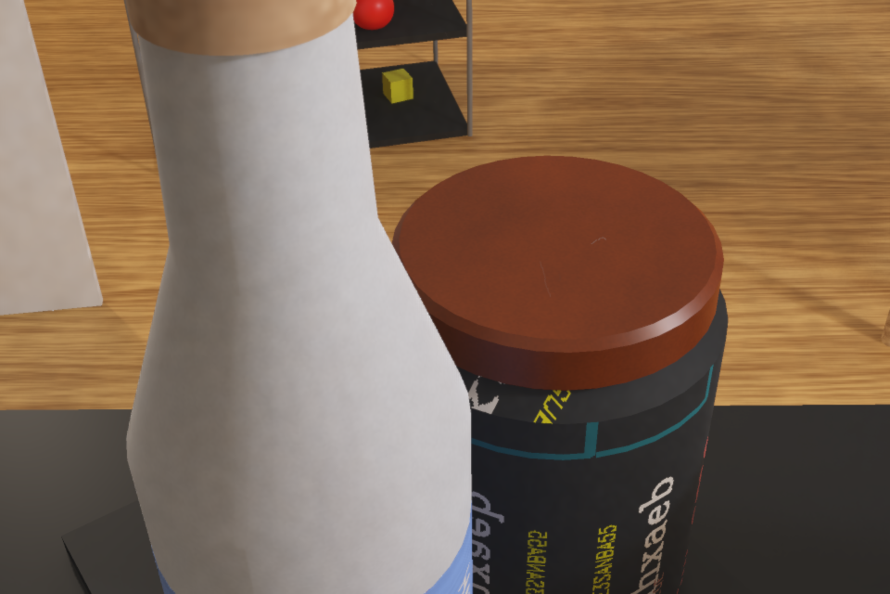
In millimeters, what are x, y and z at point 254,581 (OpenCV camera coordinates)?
(-30, 45, 177)

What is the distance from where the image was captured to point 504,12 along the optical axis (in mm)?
2325

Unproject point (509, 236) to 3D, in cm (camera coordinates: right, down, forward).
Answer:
(1.6, -1.5, 26.9)

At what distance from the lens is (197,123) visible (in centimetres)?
14.4

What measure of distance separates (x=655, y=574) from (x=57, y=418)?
21.9 centimetres

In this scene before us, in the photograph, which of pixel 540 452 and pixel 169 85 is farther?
pixel 540 452

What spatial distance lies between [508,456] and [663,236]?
0.213 ft

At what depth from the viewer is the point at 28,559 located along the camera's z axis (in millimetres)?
345

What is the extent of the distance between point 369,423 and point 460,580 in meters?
0.051

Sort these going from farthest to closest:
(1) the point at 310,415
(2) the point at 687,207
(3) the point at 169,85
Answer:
(2) the point at 687,207 > (1) the point at 310,415 > (3) the point at 169,85

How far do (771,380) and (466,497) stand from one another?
4.263ft

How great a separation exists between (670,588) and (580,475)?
0.242ft

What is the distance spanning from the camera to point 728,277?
62.96 inches

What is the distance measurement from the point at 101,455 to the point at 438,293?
180 mm

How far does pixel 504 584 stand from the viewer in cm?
28.5

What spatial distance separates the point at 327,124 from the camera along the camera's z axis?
0.486 ft

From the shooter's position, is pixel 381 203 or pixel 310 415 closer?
pixel 310 415

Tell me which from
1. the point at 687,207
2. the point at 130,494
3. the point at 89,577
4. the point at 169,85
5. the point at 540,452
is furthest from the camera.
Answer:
the point at 130,494

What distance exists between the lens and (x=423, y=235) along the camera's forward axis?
0.270 metres

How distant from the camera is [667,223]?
27.2cm

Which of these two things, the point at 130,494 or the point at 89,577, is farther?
the point at 130,494

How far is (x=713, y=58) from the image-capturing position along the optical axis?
214.4 centimetres

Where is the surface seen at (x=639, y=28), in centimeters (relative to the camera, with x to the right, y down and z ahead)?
(39.4, -54.4, 225.3)
